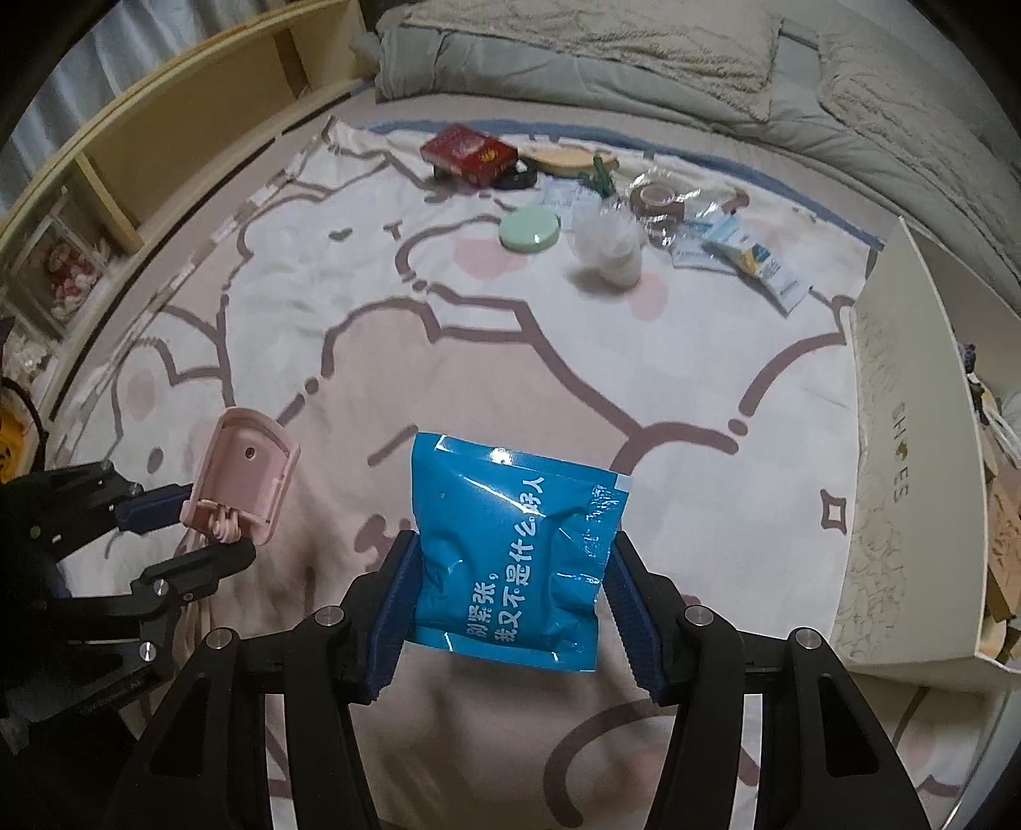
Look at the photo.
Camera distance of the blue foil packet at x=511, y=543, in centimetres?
10.1 cm
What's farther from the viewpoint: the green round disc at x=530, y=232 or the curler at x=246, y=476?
the green round disc
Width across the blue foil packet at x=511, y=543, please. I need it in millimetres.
52 mm
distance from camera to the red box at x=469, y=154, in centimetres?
30.9 cm
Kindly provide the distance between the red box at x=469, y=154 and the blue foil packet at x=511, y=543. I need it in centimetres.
37.1 cm
